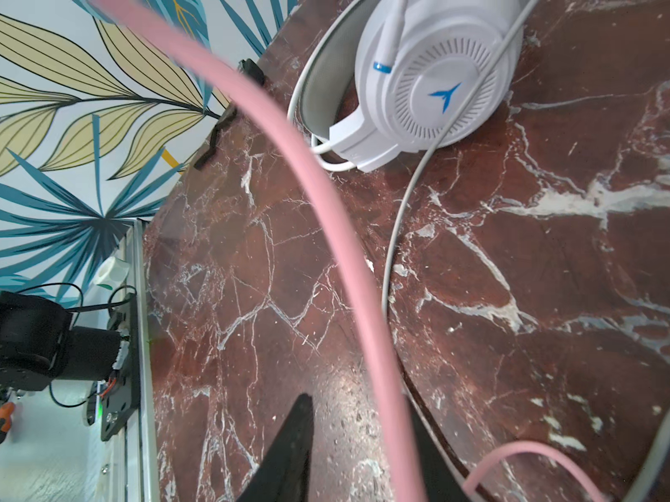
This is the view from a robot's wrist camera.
**Question:** Quick one: depth of the ear cup at (425, 87)?
Options: 649 mm | 157 mm | 77 mm | 319 mm
**Answer:** 157 mm

**Question:** Report the point-to-point distance between the ear cup at (425, 87) and the surface at (469, 218).
Options: 160 mm | 41 mm | 81 mm | 315 mm
**Answer:** 81 mm

**Question:** How far into the scene is the surface at (392, 58), counting from the camera?
Options: 257 mm | 132 mm
**Answer:** 132 mm

**Question:** The surface at (269, 412) closer than 200 mm to the lens?
Options: No | Yes
**Answer:** No

**Question:** Not the pixel distance, the real one: how far is the surface at (614, 236) from the surface at (269, 412)?
Options: 532 mm | 253 mm | 121 mm
**Answer:** 253 mm

**Question:** What depth would a depth sensor at the camera report for the surface at (167, 483)?
Options: 197 mm | 285 mm | 136 mm | 414 mm
**Answer:** 285 mm

